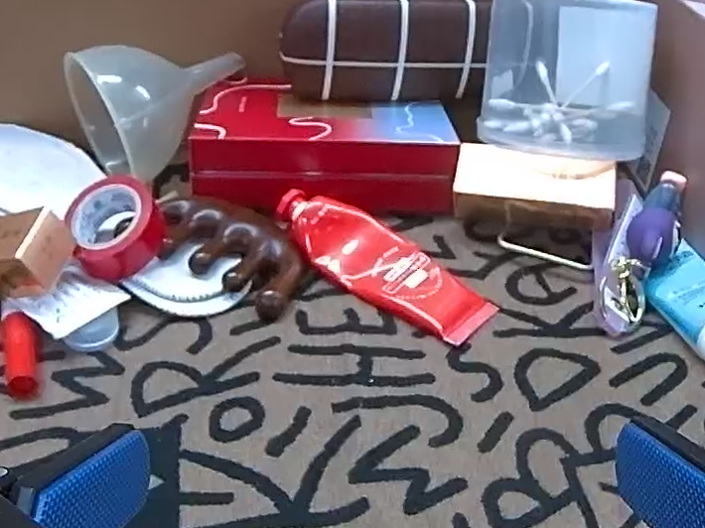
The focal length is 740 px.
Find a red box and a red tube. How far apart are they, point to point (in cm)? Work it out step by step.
Red box: pixel (258, 143), depth ≈ 37.2 cm
Red tube: pixel (347, 245), depth ≈ 35.5 cm
Gap across the image ≈ 7.0 cm
Depth gap = 37.2 − 35.5 = 1.7 cm
Straight-line distance = √(gap across the image² + depth gap²) = √(7.0² + 1.7²) = 7.2 cm
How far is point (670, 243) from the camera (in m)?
0.346
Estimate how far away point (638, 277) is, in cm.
35.3
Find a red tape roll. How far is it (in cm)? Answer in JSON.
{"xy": [115, 223], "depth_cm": 34.0}
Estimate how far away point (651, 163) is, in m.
0.417
